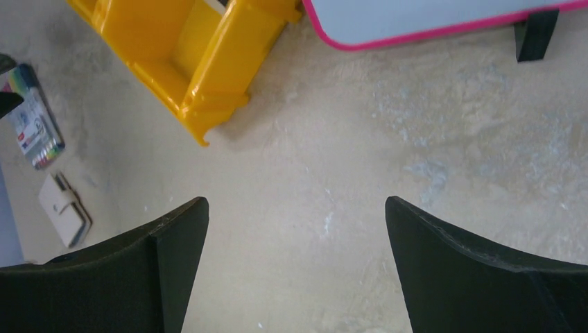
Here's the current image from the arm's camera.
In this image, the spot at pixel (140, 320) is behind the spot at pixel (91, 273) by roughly 0.02 m.
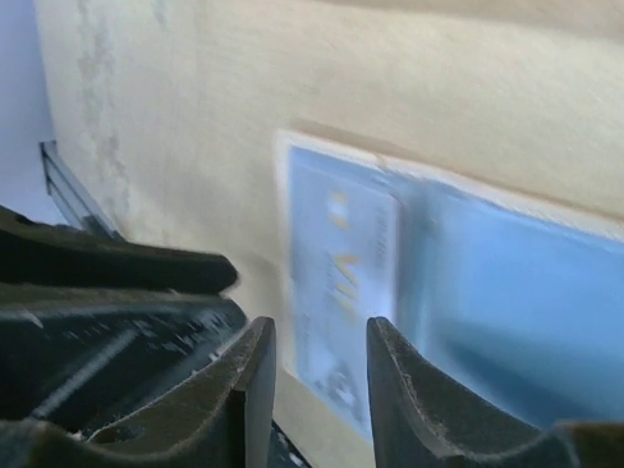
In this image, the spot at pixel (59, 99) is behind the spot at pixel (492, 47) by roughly 0.41 m.
